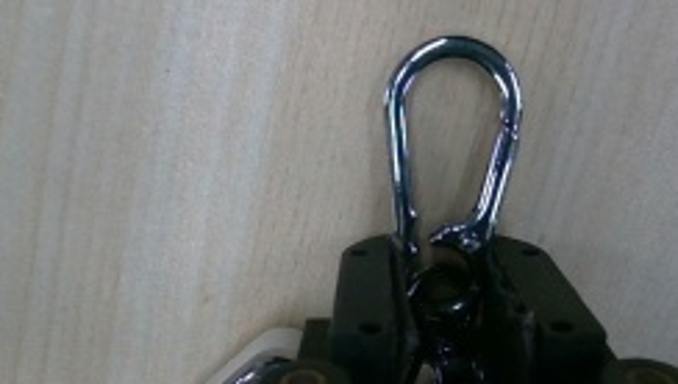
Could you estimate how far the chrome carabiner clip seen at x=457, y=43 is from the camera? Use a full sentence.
The chrome carabiner clip seen at x=457, y=43 appears at a camera distance of 9.6 cm.
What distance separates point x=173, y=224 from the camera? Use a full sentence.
From the lens, point x=173, y=224 is about 10.9 cm away.
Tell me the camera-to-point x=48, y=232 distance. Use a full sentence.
Point x=48, y=232 lies at roughly 11.2 cm from the camera.
